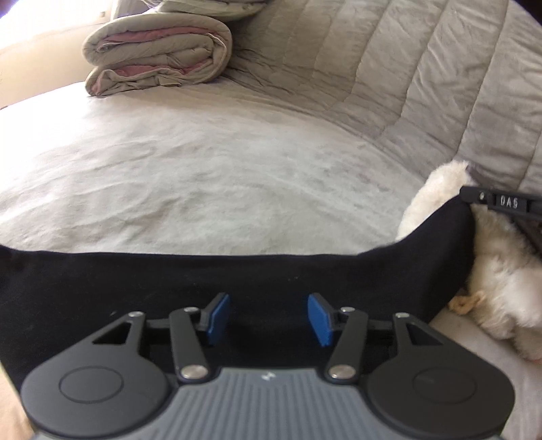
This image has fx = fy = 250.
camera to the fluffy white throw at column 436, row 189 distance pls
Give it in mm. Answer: It's 256 millimeters away.
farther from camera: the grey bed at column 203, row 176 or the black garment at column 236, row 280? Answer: The more distant is the grey bed.
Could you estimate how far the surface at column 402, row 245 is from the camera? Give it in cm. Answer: Around 21.4 centimeters.
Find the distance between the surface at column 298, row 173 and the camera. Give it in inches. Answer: It's about 12.8 inches away.
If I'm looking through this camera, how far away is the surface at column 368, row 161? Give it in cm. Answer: I'd estimate 38.5 centimeters.
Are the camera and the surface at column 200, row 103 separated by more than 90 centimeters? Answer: no
